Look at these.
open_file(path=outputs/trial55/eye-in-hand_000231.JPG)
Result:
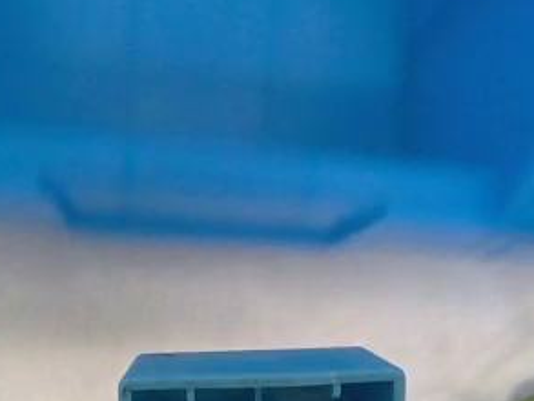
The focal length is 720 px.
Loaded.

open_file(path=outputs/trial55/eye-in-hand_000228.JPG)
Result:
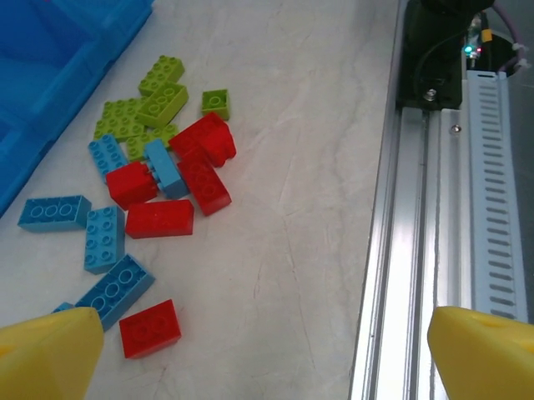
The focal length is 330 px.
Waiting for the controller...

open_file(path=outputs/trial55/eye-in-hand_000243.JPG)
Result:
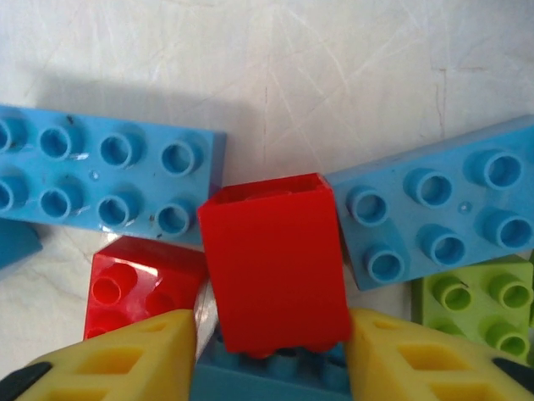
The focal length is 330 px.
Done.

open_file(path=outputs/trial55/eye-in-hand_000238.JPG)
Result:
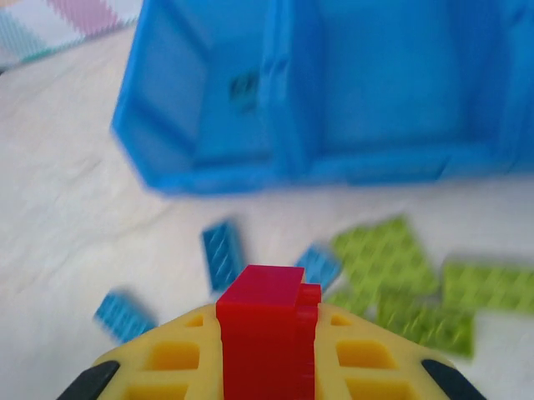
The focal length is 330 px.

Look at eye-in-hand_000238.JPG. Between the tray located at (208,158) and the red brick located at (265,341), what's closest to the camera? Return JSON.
{"estimate": "red brick"}
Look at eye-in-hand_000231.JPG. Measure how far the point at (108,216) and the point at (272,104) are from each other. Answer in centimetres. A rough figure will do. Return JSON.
{"estimate_cm": 7}
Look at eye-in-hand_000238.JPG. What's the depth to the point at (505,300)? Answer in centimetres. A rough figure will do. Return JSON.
{"estimate_cm": 22}
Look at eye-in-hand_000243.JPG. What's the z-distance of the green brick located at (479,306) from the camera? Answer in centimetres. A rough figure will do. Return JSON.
{"estimate_cm": 10}
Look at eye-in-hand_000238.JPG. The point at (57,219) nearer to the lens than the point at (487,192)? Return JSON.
{"estimate": false}
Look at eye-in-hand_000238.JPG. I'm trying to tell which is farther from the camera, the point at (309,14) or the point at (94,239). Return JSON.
{"estimate": "point at (94,239)"}
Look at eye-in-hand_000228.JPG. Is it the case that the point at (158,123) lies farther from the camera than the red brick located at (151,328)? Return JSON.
{"estimate": true}
